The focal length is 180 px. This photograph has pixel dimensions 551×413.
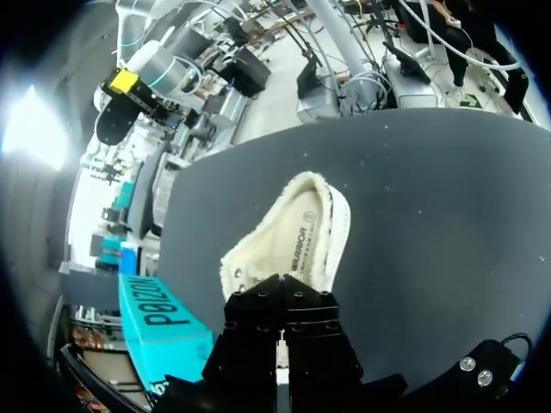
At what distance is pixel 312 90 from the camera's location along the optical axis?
880 mm

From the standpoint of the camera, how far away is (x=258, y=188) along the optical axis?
0.999 ft

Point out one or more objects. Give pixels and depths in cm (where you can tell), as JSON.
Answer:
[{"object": "shoebox", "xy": [159, 320], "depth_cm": 26.1}, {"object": "shoe", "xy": [297, 237]}]

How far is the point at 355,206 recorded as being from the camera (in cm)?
20.2

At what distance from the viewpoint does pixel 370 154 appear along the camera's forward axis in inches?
7.99

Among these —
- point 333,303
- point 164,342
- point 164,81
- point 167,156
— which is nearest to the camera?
point 333,303

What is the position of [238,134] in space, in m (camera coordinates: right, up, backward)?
(-0.440, 0.823, -1.790)

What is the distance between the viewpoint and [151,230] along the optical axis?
1002 millimetres

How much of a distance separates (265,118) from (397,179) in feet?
5.52

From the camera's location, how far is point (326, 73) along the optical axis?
0.86 meters

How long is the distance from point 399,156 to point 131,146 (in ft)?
13.62

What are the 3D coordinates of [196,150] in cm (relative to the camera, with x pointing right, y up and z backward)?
(-116.3, 86.0, -225.2)

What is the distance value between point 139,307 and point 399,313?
46.8 centimetres

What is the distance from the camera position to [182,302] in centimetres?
38.2

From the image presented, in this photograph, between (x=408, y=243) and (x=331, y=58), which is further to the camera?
(x=331, y=58)

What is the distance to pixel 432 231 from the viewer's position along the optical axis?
0.14 m

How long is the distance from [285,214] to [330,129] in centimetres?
15.1

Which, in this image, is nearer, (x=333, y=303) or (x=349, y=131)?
(x=333, y=303)
